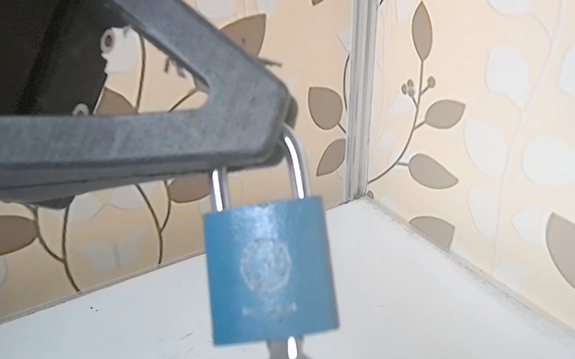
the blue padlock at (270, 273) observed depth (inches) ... 3
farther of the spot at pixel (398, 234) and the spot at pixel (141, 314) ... spot at pixel (398, 234)
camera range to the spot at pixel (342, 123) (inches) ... 34
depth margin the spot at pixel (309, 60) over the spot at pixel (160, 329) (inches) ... 8
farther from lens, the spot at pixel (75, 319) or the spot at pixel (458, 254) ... spot at pixel (458, 254)
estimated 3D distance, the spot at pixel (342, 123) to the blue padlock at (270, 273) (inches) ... 31
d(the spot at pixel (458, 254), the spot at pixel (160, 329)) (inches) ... 19
